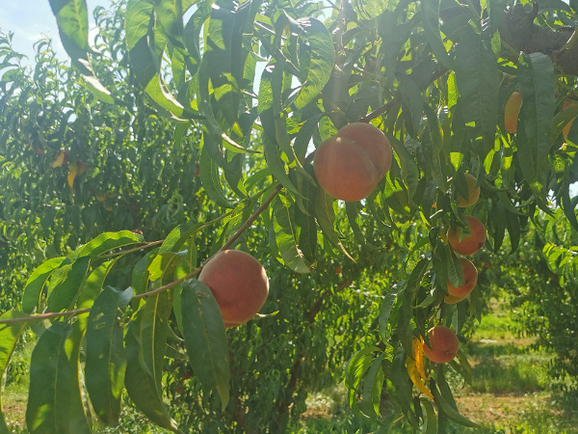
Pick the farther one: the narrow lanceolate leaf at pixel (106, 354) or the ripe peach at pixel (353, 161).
The ripe peach lies farther out.
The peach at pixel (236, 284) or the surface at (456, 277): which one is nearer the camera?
The peach at pixel (236, 284).
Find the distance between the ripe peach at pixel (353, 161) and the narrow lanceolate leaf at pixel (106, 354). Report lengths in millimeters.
Best guess: 312 mm.
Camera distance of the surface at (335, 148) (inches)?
It's 36.0 in away.
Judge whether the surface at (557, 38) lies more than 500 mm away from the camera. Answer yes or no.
yes
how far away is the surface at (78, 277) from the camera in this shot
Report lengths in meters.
It's about 0.887 m away.
